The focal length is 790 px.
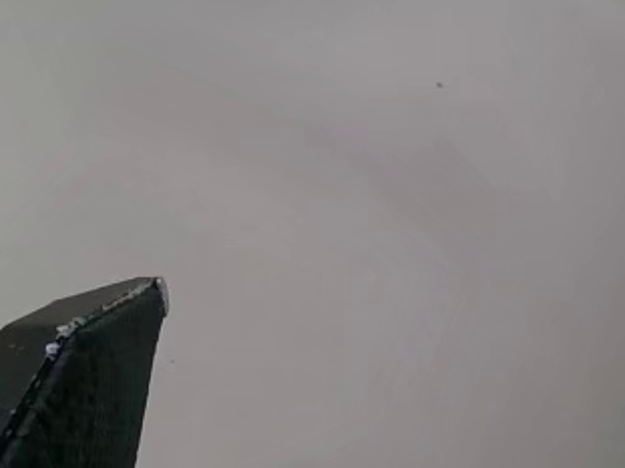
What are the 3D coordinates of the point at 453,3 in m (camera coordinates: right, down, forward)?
(0.036, -0.058, 0.198)

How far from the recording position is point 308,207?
160mm

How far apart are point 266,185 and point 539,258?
0.211 ft

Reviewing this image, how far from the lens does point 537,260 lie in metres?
0.17

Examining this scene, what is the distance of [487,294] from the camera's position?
0.17 metres

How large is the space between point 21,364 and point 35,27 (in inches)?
4.09

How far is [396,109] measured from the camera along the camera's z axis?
0.584 feet

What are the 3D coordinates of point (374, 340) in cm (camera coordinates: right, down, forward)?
(1.2, 2.0, 15.2)

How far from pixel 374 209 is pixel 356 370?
0.117 feet

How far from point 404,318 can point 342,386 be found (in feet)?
0.07

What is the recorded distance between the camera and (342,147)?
169mm

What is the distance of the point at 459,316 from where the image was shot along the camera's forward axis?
161 mm

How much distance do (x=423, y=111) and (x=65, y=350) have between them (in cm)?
12.3

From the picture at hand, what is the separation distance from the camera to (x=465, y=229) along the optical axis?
0.17 metres

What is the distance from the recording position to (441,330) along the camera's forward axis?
15.8 centimetres

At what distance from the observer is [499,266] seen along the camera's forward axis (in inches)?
6.69

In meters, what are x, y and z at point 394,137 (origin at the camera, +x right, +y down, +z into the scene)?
(0.019, -0.021, 0.175)
